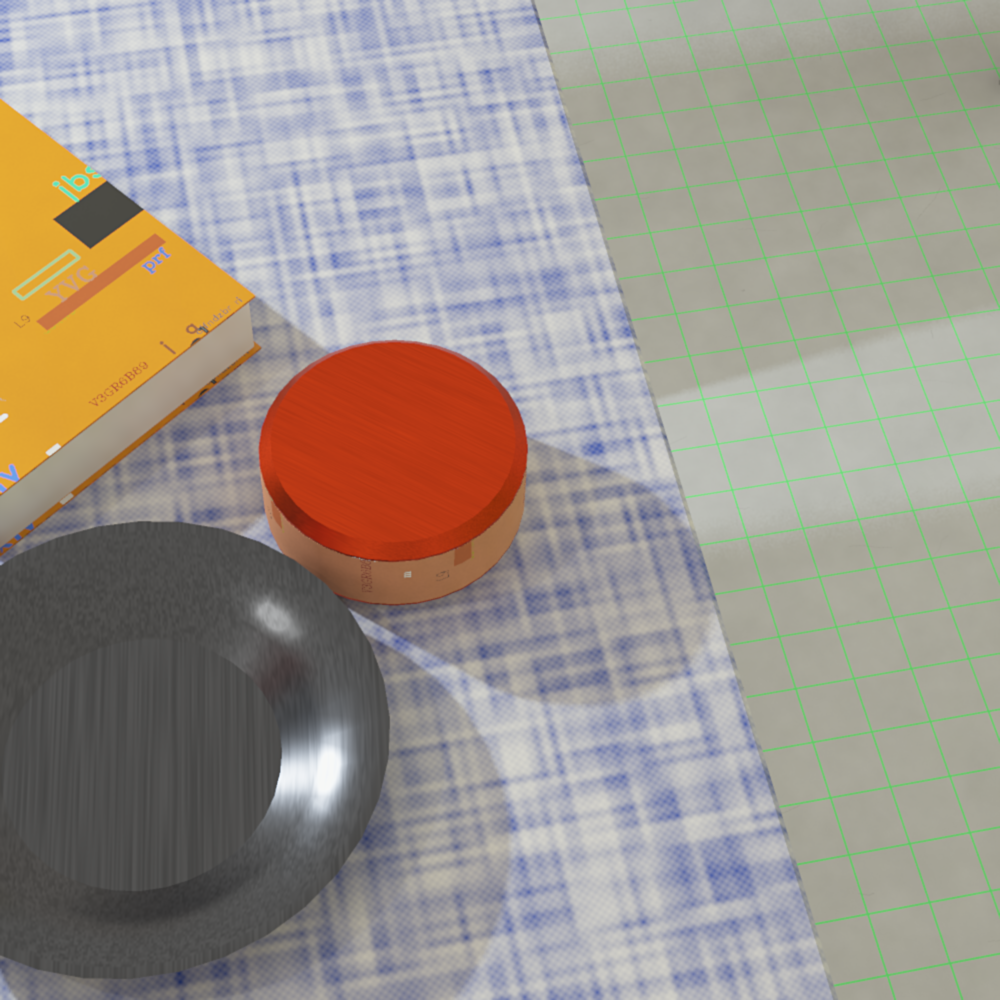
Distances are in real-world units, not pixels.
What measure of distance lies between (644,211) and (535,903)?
1.38 meters

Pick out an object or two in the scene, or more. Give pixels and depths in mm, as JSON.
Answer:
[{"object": "plate", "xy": [174, 746], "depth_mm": 620}]

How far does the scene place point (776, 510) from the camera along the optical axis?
5.694 ft

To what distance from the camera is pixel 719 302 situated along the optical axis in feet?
6.10

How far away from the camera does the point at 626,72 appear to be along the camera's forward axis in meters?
2.02

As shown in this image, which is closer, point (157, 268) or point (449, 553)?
point (449, 553)

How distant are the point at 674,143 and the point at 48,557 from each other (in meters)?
1.41

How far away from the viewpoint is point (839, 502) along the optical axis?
174.2cm

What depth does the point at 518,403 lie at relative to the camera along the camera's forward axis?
0.70 metres

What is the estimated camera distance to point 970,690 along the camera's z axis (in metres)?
1.65

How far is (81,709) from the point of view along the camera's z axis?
626 mm

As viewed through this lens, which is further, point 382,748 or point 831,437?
point 831,437

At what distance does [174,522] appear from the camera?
0.64 m

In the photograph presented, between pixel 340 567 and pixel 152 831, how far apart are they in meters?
0.10

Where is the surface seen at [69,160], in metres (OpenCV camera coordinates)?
(-0.150, -0.118, 0.715)

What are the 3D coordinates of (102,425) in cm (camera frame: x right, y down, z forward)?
(-12.8, -2.4, 66.4)

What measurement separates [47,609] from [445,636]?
12.4 centimetres

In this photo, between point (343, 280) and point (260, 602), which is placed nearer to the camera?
point (260, 602)
